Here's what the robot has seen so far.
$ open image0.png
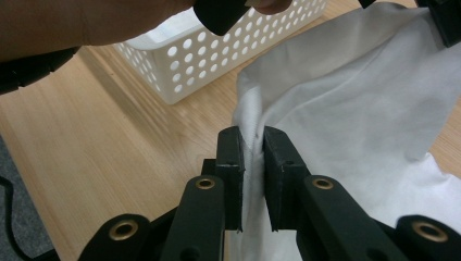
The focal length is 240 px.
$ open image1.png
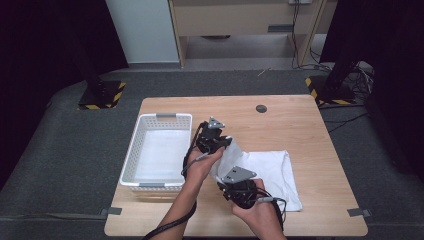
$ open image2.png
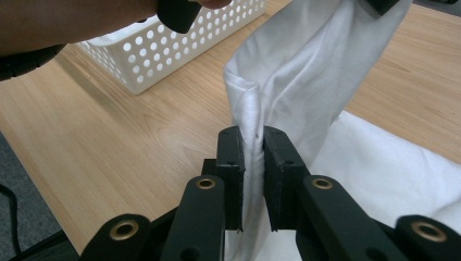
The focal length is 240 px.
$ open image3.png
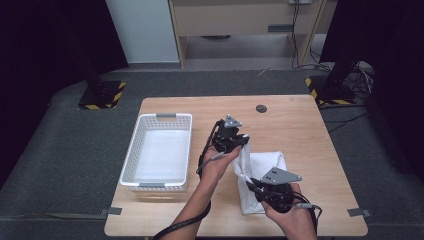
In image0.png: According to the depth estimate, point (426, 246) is 0.050 m from the camera.
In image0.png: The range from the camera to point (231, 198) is 0.078 m.
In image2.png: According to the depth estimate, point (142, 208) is 0.220 m from the camera.
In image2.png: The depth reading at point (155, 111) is 0.288 m.
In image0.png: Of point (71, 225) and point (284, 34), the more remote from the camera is point (284, 34).
